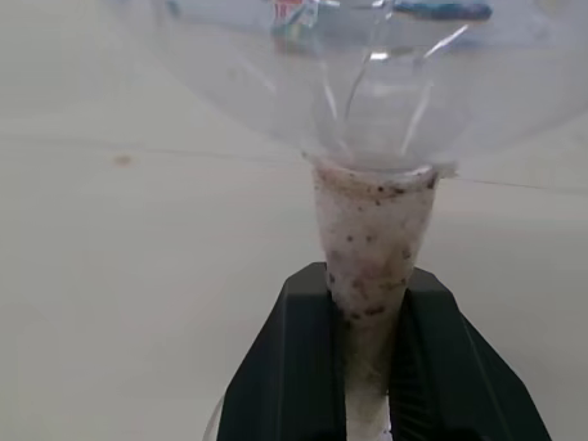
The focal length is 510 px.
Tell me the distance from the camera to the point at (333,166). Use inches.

2.5

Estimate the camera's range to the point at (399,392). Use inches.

2.9

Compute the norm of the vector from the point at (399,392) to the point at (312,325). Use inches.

0.7

